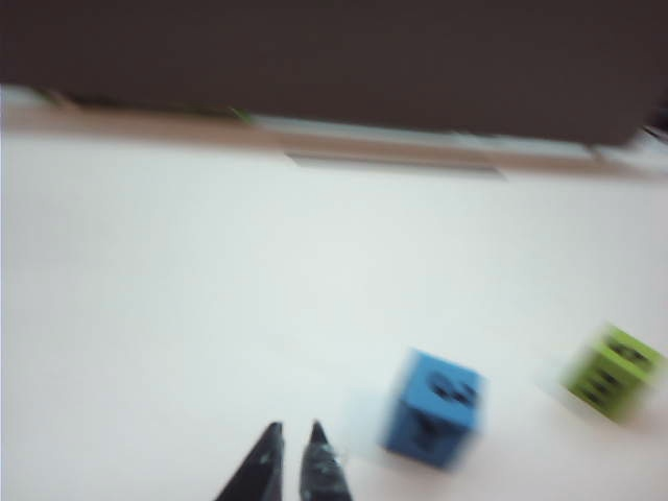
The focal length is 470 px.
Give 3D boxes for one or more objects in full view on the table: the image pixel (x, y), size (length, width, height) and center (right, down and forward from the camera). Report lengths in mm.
1. blue cube: [435, 410]; [48, 46, 55]; [68, 116, 333] mm

